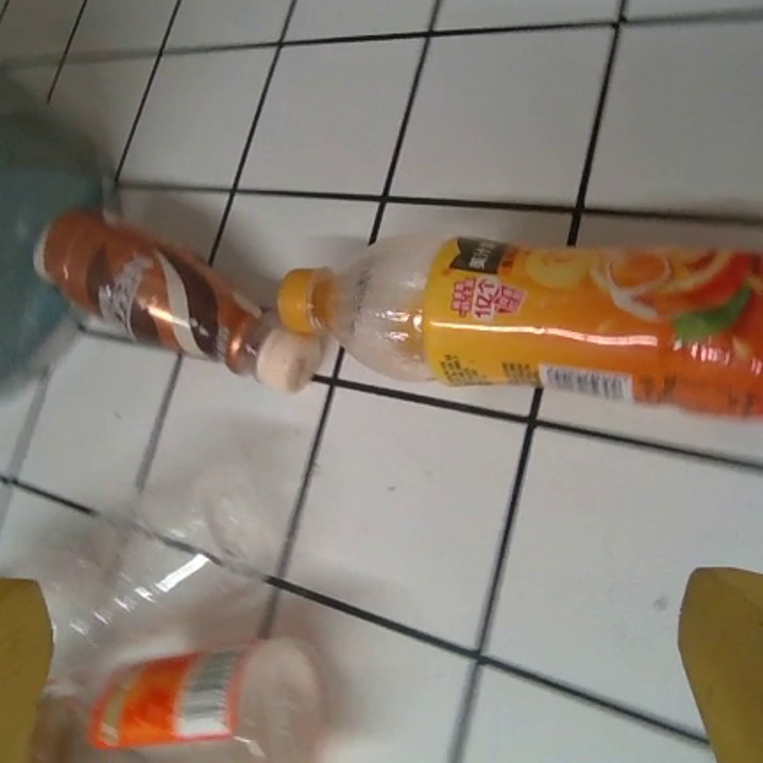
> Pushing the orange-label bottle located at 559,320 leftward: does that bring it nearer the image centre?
Yes
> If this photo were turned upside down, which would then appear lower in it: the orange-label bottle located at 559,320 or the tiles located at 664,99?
The tiles
